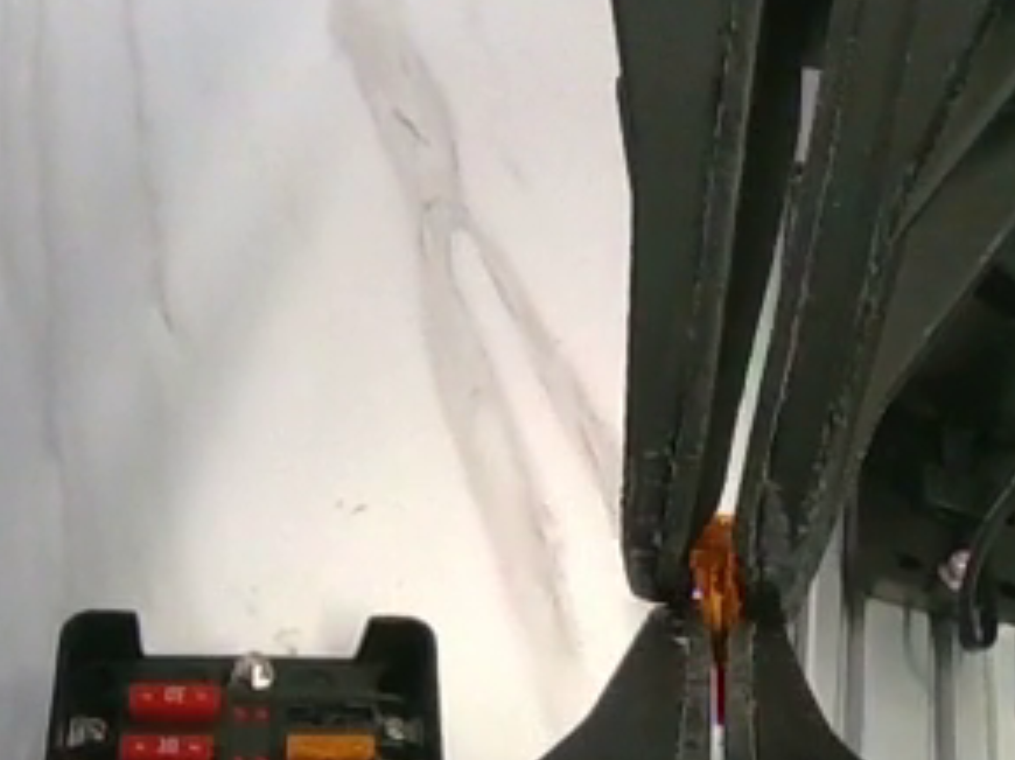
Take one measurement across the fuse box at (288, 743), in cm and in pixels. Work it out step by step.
Real span ≈ 8.6 cm
Edges: (48, 740), (440, 745)
Apparent span = sqrt((440 - 48)^2 + (745 - 740)^2) = 392 px
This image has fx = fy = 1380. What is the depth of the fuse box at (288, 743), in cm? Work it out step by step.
Distance from the camera = focal length * real span / apparent span = 1380 * 8.6 / 392 = 30.3 cm
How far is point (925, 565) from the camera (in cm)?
43.1
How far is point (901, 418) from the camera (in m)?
0.460
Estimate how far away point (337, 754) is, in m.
0.314
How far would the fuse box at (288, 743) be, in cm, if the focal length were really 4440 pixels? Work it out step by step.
Distance from the camera = focal length * real span / apparent span = 4440 * 8.6 / 392 = 97.4 cm
